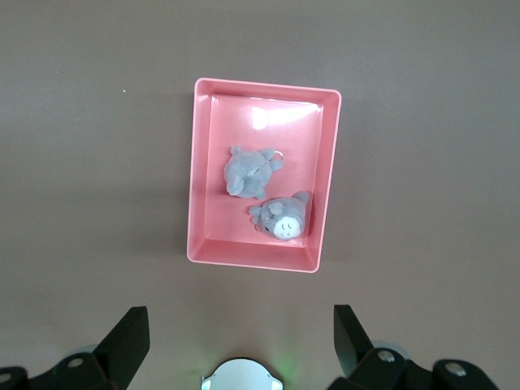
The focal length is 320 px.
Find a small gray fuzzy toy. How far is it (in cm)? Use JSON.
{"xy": [280, 217], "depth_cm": 58.0}
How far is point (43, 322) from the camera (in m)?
0.71
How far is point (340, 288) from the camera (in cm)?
68.2
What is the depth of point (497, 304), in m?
0.68
